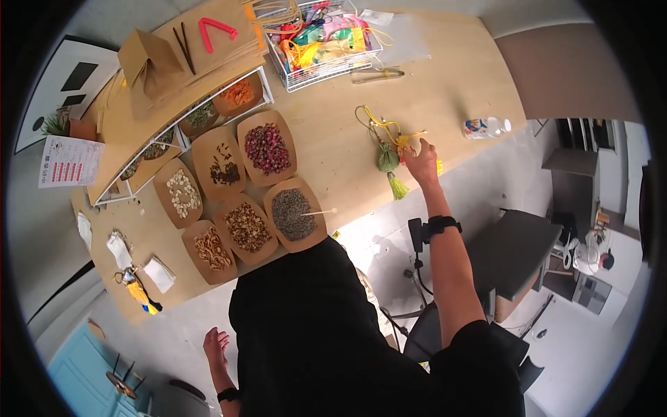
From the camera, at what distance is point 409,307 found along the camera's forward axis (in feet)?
5.511

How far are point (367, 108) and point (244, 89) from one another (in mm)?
320

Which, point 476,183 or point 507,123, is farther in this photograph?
point 476,183

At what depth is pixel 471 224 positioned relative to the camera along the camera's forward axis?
181.0 cm

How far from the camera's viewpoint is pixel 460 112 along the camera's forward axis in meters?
0.569

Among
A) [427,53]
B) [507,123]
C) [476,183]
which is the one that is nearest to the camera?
[507,123]

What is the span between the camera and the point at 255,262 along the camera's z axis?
0.504 meters

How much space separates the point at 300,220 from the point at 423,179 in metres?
0.304

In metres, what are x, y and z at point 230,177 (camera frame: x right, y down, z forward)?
(-0.247, -0.089, 0.478)

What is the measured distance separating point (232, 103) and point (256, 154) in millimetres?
150

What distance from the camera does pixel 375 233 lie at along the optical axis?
2413 millimetres

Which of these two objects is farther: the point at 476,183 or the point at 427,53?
the point at 476,183

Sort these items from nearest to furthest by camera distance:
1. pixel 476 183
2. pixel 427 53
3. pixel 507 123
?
pixel 507 123
pixel 427 53
pixel 476 183

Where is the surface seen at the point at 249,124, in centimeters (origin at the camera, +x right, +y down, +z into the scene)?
(-19.6, -21.3, 45.6)

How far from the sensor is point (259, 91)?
438 mm

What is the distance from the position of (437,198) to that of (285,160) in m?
0.350

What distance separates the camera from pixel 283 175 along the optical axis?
18.92 inches

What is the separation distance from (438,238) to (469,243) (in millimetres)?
1979

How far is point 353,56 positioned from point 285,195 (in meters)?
0.385

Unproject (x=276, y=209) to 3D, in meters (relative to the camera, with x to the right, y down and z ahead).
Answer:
(-0.129, -0.010, 0.499)

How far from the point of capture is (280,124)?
467 mm

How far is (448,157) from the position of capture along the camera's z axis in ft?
1.904
